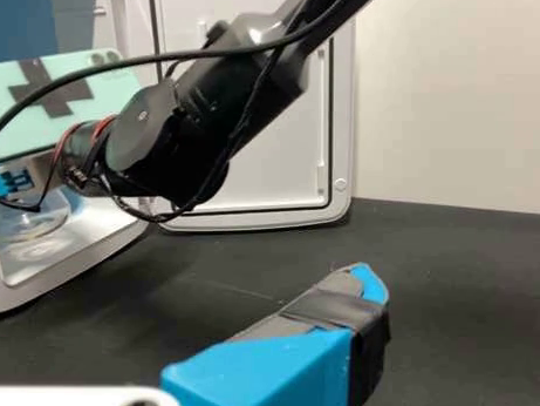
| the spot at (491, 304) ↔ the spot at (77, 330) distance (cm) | 38.0 |
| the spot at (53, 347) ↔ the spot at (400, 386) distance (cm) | 28.3 |
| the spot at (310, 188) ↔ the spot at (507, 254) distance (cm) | 25.0 |
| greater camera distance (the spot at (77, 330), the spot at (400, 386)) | spot at (77, 330) |
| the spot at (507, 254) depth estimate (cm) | 59.9 |
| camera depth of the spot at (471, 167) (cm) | 74.0 |
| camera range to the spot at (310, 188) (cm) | 68.7 |
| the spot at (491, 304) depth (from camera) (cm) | 48.8 |
